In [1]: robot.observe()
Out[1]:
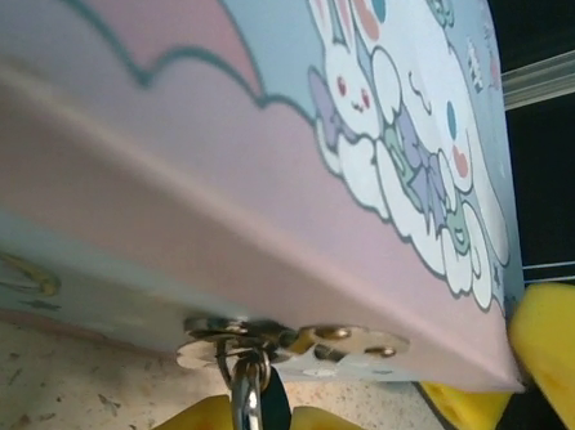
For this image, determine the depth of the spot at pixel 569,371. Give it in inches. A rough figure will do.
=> Around 4 inches.
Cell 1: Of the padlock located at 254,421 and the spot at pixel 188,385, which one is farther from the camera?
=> It would be the spot at pixel 188,385.
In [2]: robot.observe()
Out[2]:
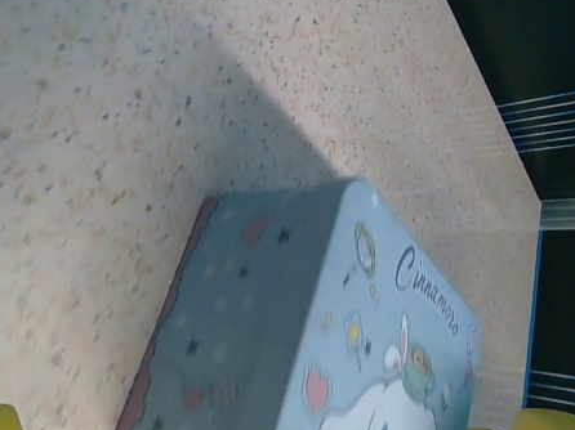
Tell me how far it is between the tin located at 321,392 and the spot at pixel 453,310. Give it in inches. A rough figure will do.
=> Looks like 5 inches.
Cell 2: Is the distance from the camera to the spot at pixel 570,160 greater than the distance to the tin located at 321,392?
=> Yep
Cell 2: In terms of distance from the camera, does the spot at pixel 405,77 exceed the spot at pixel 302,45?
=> Yep
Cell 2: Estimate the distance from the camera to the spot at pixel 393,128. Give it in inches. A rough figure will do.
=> Approximately 15 inches.
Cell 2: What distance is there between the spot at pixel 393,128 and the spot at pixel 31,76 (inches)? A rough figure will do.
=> Somewhere around 11 inches.
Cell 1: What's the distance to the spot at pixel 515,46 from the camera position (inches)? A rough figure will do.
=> Somewhere near 27 inches.
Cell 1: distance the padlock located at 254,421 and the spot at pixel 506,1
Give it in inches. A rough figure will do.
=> About 26 inches.
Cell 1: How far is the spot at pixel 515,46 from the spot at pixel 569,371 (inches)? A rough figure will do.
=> That's roughly 26 inches.
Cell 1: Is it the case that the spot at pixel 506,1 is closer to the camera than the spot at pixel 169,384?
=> Nope
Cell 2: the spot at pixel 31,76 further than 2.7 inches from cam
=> Yep
